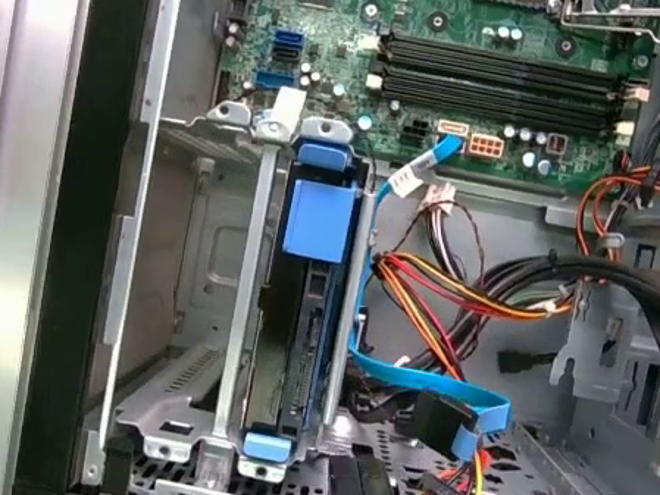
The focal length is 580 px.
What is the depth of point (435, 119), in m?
0.338
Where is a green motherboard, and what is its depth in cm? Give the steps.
Pixel: (416, 30)
Endpoints: (225, 44), (651, 44)
Size in the image = 651 - 225 = 426 px
Real size ≈ 24.4 cm
Depth = focal length · real size / size in the image = 580 · 24.4 / 426 = 33.2 cm
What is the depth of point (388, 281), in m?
0.304
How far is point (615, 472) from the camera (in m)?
0.292
